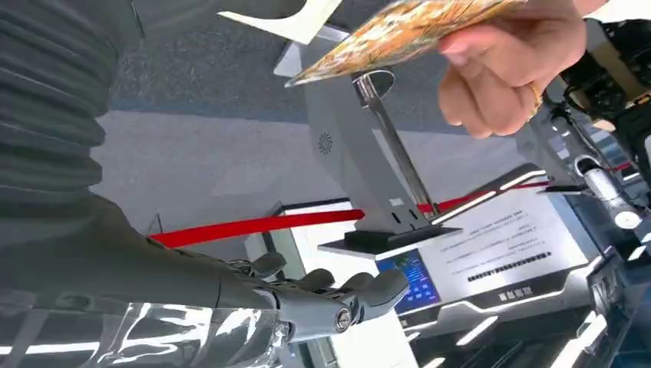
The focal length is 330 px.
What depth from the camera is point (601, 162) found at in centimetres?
154.7

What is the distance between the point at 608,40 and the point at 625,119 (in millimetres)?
423

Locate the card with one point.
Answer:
(399, 29)

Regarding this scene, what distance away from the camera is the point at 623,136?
57.16 inches

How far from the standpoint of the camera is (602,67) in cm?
156.6

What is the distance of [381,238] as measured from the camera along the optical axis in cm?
110.8

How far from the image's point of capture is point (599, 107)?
1532 mm

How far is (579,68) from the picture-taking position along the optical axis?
164.2cm

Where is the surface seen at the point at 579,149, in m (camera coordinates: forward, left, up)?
(1.595, -1.228, 0.181)

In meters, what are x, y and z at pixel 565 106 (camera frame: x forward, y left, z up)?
(1.725, -1.256, 0.422)

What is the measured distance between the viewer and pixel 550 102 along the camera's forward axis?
1.806 metres

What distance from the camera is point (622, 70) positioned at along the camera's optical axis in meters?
1.500
